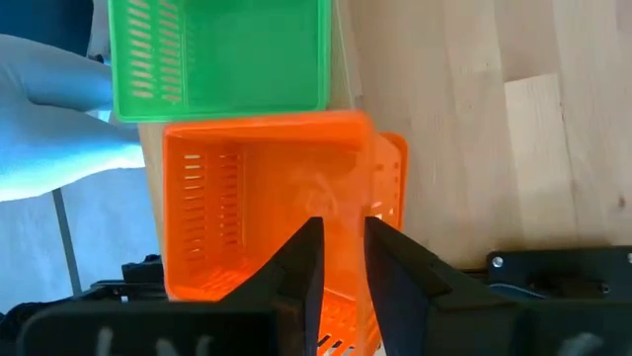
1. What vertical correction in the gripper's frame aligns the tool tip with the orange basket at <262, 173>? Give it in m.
Shift 0.03 m down.
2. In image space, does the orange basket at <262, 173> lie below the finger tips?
No.
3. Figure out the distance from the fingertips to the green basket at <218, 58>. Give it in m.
Roughly 0.22 m.
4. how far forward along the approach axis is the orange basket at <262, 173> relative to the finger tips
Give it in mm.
136 mm ahead.
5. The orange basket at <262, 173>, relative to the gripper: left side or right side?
Easy: left.
